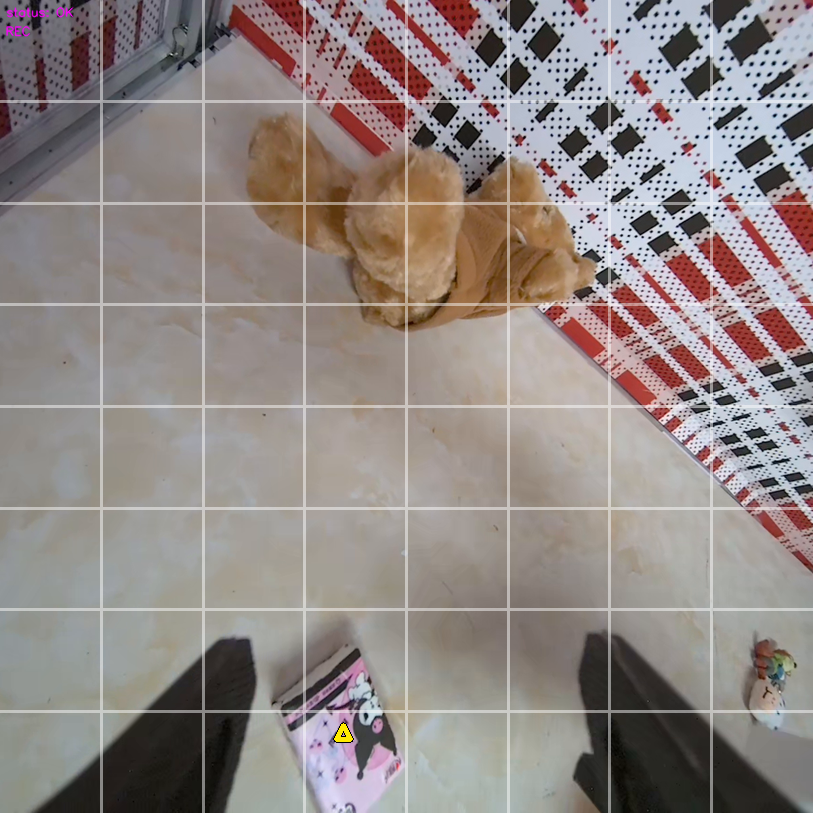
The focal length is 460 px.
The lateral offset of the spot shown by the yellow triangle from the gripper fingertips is 4.1 centimeters left.
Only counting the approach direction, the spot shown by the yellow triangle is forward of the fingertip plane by 9.1 centimeters.
